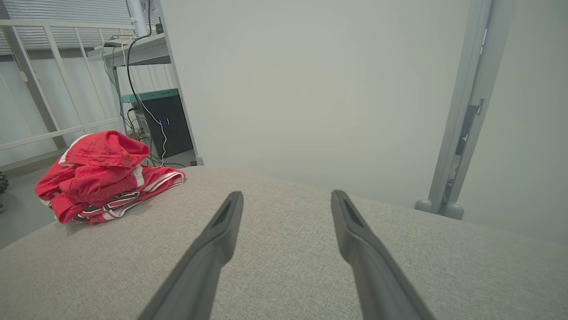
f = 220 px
Question: How far from the camera would you say pixel (235, 147) is in centimetres? No need to be exact. Number only.
Answer: 91

Question: Which of pixel (379, 30) and the garment at pixel (106, 176) is at the greater distance from the camera?
Answer: pixel (379, 30)

Question: Is pixel (521, 306) or pixel (230, 117) the nearer one?
Answer: pixel (521, 306)

Question: What's nearer the camera in this picture, pixel (405, 52) or pixel (231, 34)?
Answer: pixel (405, 52)

Question: How much is the distance from pixel (230, 117) to the garment at pixel (106, 176) in centimetres? No need to be exact. Number only.
Answer: 58

Question: What is the Euclidean distance between pixel (231, 34) and pixel (405, 52) in centimetres? No need to be exact. Number only.
Answer: 54

